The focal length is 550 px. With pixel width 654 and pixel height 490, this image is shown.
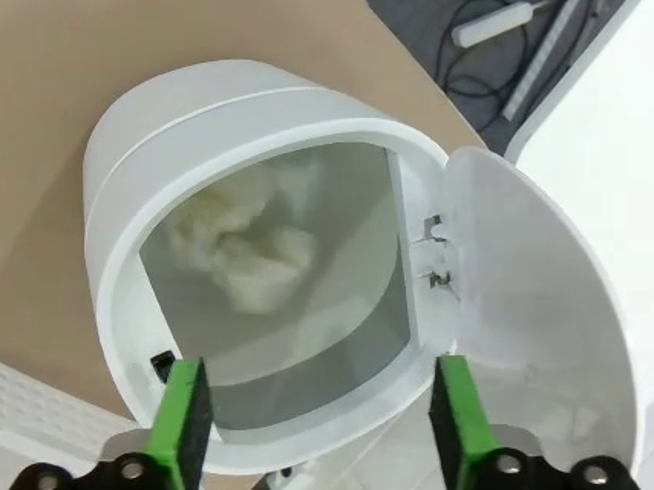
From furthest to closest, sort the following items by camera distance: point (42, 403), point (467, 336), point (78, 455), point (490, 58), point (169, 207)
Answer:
point (490, 58) → point (42, 403) → point (78, 455) → point (467, 336) → point (169, 207)

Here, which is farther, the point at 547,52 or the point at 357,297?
the point at 547,52

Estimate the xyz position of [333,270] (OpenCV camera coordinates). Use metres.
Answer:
(0.003, 0.013, 0.292)

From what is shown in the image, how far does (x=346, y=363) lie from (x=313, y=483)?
1482 mm

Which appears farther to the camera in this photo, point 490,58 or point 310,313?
point 490,58

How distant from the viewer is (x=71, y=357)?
30.0 centimetres

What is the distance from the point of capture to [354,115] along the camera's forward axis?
160 mm

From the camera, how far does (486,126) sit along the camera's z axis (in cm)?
150.3

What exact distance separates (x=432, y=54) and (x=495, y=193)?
1.301 m

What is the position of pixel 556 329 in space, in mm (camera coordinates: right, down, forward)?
(58, 22, 131)

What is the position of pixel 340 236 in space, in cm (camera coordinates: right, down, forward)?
(0.7, -0.4, 28.9)

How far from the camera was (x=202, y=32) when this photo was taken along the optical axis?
25.6 centimetres

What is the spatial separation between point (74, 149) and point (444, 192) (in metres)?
0.182

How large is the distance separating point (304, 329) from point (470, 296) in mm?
118

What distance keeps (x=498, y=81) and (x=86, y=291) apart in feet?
4.617

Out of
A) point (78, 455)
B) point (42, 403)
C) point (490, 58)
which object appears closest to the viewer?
point (78, 455)

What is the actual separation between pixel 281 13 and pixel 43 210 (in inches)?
6.23

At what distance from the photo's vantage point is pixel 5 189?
0.245 meters

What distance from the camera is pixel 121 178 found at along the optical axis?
16.8cm

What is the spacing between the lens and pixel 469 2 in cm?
131.3

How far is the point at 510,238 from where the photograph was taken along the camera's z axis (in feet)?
0.465

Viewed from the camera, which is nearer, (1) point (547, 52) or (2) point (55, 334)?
(2) point (55, 334)

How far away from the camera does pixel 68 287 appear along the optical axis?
282 millimetres
